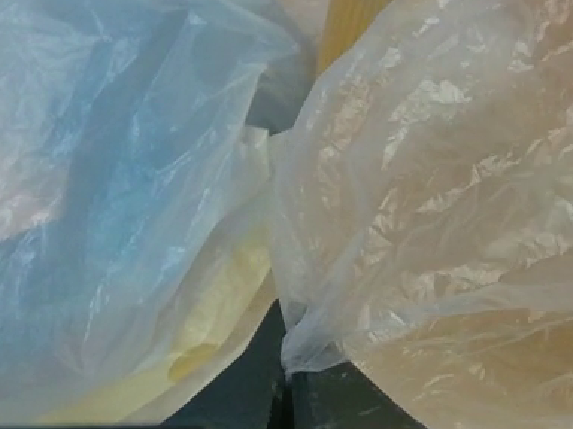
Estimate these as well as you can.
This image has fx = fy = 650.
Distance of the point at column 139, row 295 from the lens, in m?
It's about 0.274 m away.

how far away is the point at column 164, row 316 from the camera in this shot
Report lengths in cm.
It's about 29.0 cm away.

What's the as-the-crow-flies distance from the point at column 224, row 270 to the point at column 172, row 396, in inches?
They're about 3.3 in apart.

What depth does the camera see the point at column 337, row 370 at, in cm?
The camera is 10.2 cm from the point at column 337, row 370.

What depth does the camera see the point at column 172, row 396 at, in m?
Estimated at 0.343 m.

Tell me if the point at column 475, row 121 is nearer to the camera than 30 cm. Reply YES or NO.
YES.

